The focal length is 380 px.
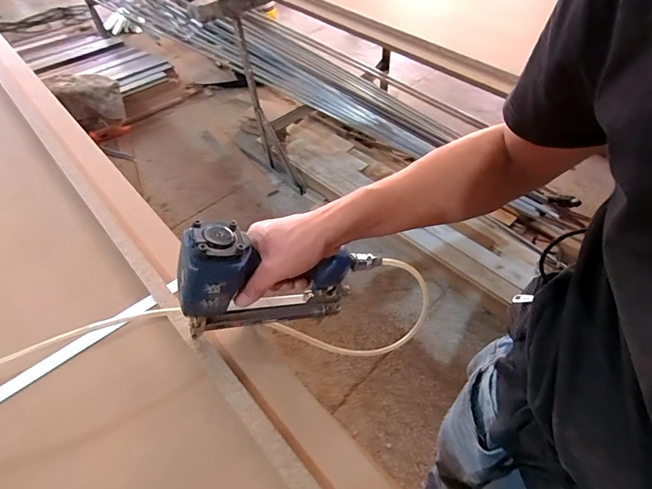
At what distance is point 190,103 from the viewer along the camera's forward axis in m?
2.552

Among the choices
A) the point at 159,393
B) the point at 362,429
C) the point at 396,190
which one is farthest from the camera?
the point at 362,429

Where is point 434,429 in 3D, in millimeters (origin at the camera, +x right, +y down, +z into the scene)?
(352, 592, 1195)

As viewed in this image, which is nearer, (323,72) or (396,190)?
(396,190)

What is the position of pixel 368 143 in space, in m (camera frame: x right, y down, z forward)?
(0.249, -0.573, 2.149)

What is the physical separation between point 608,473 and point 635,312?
0.494 feet

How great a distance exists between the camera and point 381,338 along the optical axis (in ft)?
4.776

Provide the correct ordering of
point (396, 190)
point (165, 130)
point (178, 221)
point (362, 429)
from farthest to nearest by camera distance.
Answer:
point (165, 130)
point (178, 221)
point (362, 429)
point (396, 190)

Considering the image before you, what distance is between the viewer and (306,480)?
39.5cm

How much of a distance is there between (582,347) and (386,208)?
0.767ft

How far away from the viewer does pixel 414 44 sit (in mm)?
971

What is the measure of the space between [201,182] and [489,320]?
1.571 metres

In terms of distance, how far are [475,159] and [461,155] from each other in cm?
1.6

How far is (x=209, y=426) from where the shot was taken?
0.474 m

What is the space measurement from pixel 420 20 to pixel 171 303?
1.513 meters

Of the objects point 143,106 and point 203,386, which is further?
point 143,106

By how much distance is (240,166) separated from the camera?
214.9cm

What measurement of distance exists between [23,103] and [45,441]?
0.818m

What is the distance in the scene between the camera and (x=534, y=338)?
1.250 feet

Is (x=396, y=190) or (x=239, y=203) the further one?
(x=239, y=203)

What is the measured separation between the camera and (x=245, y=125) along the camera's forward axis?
2.298m

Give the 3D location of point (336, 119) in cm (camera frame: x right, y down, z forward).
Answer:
(6.7, -70.0, 213.4)

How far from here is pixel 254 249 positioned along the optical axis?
17.17 inches
